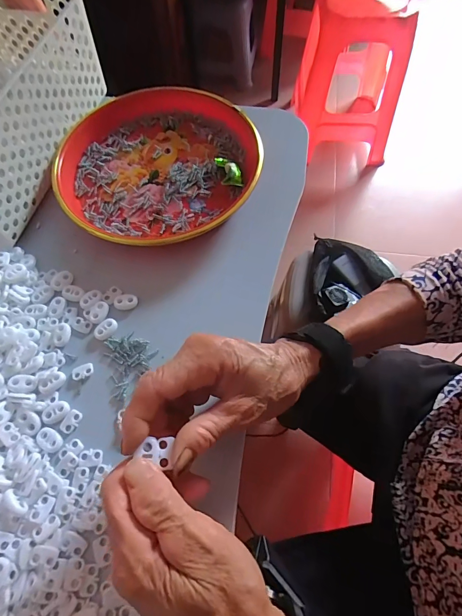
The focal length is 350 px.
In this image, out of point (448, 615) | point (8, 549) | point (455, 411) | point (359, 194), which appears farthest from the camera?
point (359, 194)

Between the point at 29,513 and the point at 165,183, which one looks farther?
the point at 165,183

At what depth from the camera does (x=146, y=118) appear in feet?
1.42

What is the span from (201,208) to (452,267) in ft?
0.80

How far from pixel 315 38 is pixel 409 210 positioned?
2.309ft

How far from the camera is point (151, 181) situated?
0.40 metres

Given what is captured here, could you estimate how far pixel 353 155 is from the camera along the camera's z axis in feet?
4.51

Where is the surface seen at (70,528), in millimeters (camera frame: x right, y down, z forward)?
(-116, 158, 253)

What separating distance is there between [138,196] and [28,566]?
0.34 metres

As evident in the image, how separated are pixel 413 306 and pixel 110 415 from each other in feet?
0.88

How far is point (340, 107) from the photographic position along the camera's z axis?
161.1 cm

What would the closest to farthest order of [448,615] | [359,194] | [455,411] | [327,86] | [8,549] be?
[8,549]
[448,615]
[455,411]
[327,86]
[359,194]

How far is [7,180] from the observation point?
1.104 ft

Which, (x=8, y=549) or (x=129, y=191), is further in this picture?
(x=129, y=191)

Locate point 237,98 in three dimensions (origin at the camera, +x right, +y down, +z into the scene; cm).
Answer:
(3.4, -105.6, 178.0)

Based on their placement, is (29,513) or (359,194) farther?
(359,194)

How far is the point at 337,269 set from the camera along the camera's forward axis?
763 millimetres

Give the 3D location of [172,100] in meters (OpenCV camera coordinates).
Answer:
(-0.071, -0.250, 0.425)

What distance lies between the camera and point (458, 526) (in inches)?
11.80

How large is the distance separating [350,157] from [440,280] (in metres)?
1.25

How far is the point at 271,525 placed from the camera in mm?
895

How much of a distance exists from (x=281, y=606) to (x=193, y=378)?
0.14 metres

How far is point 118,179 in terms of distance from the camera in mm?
400
